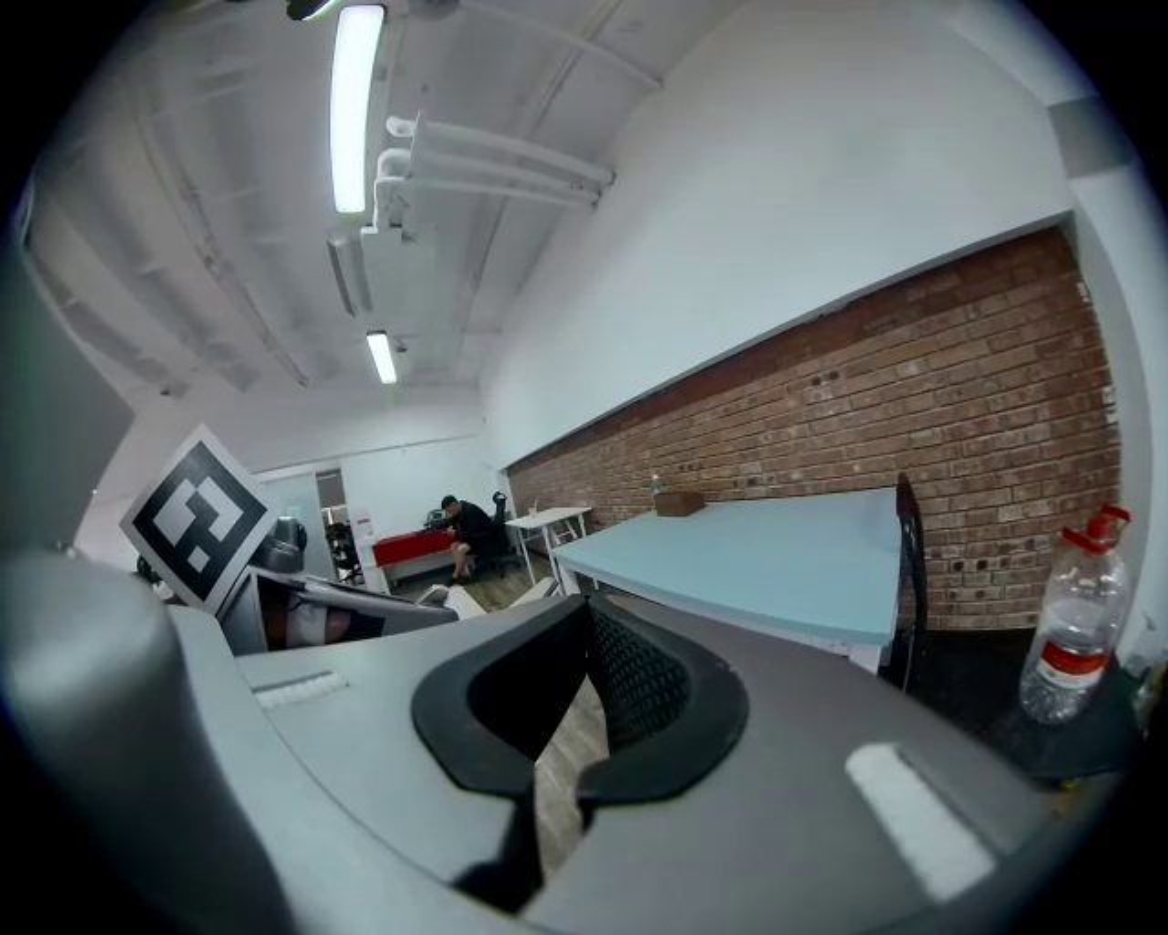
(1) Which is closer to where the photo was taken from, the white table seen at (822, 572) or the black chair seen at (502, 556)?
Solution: white table
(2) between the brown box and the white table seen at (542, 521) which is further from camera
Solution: white table
